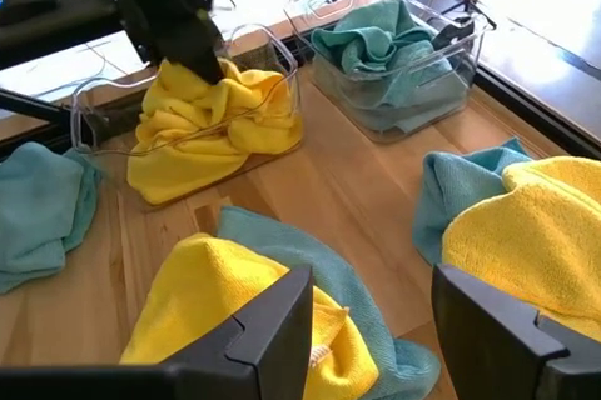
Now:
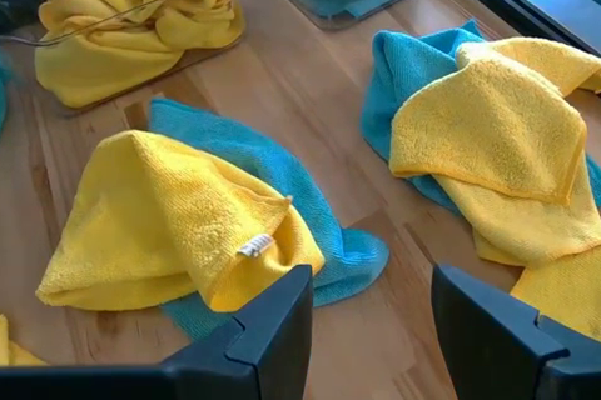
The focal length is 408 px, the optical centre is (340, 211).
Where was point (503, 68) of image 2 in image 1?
[550, 192]
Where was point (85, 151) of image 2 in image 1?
[158, 249]
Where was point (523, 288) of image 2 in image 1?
out of view
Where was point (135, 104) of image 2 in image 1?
[205, 206]
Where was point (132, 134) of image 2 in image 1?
[205, 242]
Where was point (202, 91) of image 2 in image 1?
[264, 197]
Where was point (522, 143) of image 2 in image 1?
[573, 262]
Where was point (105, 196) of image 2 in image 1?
[176, 297]
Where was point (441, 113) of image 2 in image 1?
[490, 230]
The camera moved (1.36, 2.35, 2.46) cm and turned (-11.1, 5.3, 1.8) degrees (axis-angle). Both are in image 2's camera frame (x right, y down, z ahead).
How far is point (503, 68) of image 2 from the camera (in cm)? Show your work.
In image 1: (550, 192)
Lens distortion: small
With the camera's turn undone = (550, 192) rotated by (11.1, -5.3, -1.8) degrees = (508, 108)
Shift in y = 108 - 68 = 40 px
Pixels from centre = 108 - 211 = -103 px
Depth = (focal length * move down - pixels from centre * move ahead) / shift = (408 * 2.35 - (-103) * 2.46) / 40 = (958.8 - (-253.38)) / 40 = 1212.18 / 40 = 30.3 cm
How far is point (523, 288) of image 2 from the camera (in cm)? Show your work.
In image 1: out of view, so can't triangulate
Depth by eye: about 28.7 cm
